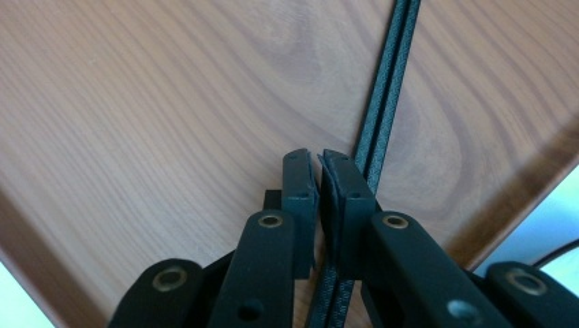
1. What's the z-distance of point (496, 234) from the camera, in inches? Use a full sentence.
Point (496, 234) is at a depth of 4.4 in.
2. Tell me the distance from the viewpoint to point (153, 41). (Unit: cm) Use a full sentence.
The camera sees point (153, 41) at a depth of 11.2 cm.
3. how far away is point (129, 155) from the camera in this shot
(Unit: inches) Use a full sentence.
Point (129, 155) is at a depth of 4.3 in.
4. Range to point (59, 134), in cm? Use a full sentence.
From the viewpoint of this photo, point (59, 134) is 10.7 cm away.
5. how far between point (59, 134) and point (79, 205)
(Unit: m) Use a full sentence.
The direct distance between point (59, 134) and point (79, 205) works out to 0.027 m.
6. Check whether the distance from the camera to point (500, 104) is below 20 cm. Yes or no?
Yes.
